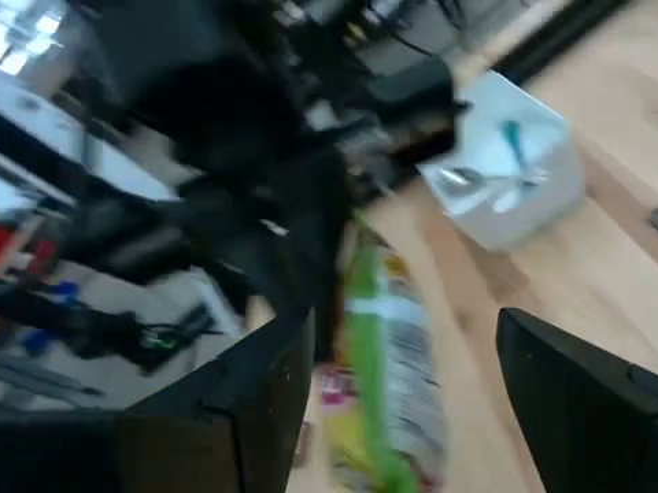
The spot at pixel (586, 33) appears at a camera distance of 22 inches.
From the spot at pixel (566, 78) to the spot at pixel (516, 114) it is 3 inches.
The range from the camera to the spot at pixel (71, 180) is 25 inches.
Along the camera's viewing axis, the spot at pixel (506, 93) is 20 inches out.
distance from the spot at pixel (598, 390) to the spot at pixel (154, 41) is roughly 6 inches
